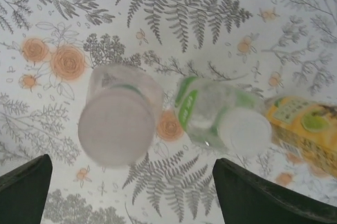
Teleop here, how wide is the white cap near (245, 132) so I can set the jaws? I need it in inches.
approximately 1.4 in
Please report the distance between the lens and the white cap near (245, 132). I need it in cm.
approximately 18.7 cm
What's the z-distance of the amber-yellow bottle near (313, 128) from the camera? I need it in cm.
approximately 24.3 cm
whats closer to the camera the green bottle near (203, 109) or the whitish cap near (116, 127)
the whitish cap
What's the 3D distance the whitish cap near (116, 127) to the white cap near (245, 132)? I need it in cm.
approximately 10.0 cm
